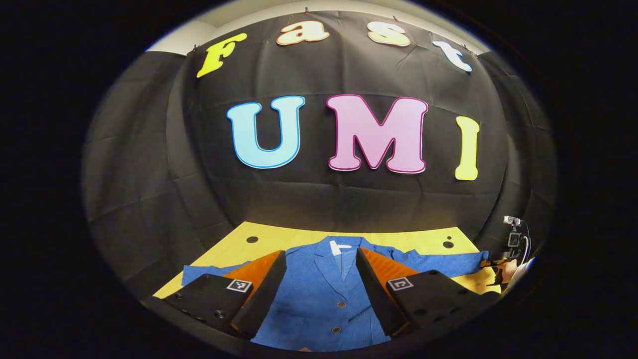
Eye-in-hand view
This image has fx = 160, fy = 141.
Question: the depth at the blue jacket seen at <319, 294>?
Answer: 34 centimeters

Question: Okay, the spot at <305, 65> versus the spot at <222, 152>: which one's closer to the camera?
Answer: The spot at <305, 65>

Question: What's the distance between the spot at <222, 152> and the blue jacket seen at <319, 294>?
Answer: 75 centimeters

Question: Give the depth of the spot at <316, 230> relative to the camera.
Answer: 71 centimeters

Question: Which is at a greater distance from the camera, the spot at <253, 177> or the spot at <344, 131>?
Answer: The spot at <253, 177>

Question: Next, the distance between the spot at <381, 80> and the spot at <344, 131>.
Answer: 27 centimeters

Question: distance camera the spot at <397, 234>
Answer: 62 centimeters

